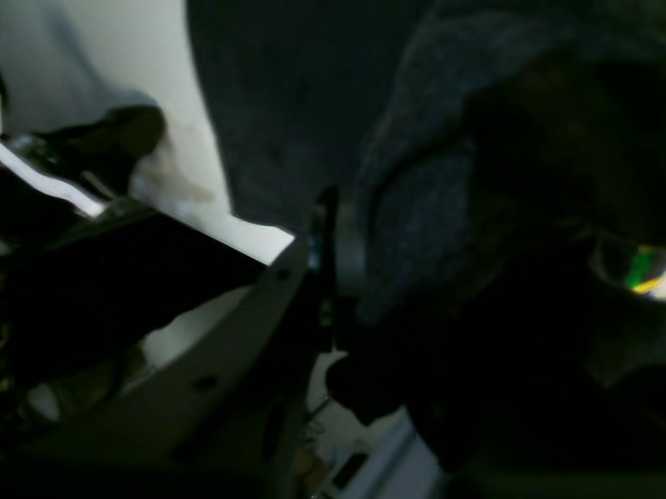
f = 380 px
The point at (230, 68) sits 26.3 cm from the camera.
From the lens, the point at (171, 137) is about 35.0 cm away.
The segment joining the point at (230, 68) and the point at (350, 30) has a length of 10.4 cm.
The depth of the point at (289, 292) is 7.9 cm.
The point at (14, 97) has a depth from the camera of 57.0 cm.
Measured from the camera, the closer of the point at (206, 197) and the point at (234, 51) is the point at (234, 51).
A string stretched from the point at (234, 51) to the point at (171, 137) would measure 12.7 cm.
